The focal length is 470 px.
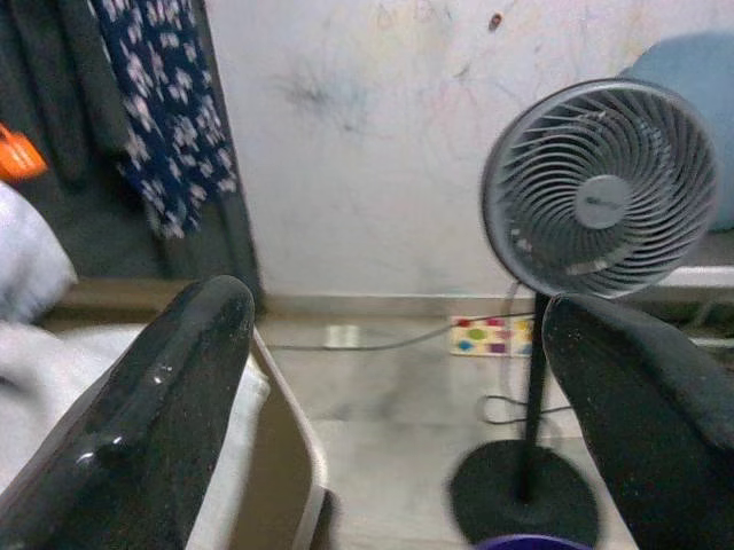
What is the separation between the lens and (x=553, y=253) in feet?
1.857

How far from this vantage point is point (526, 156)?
0.528 m

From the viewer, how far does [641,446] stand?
2.76 inches

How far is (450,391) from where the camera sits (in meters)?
1.165

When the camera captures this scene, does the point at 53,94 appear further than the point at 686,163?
Yes

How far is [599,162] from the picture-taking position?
524mm

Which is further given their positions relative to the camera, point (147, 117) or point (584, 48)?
point (584, 48)

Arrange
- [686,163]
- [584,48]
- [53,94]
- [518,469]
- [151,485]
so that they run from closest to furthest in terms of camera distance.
1. [151,485]
2. [686,163]
3. [53,94]
4. [518,469]
5. [584,48]

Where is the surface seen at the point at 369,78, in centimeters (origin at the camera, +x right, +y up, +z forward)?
(0.1, 50.7, 119.9)

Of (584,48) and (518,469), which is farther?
(584,48)

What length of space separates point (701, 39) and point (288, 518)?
1.238 meters

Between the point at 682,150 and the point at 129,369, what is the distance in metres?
0.602

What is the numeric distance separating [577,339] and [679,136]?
1.761 feet

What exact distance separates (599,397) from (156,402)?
0.236ft

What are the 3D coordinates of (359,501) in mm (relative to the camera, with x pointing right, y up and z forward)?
(-19, -448, 929)

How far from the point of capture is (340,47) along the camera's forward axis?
3.859ft

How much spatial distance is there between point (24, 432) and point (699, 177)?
2.061 ft

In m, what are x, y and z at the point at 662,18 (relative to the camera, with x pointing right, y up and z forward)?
(0.662, 0.582, 1.053)

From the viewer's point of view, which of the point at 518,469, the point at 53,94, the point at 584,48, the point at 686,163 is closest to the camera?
the point at 686,163

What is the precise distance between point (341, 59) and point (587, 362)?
49.00 inches

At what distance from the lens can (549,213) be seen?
549 millimetres

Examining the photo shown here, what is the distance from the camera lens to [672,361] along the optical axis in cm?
6.9

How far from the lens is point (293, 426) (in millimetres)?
390
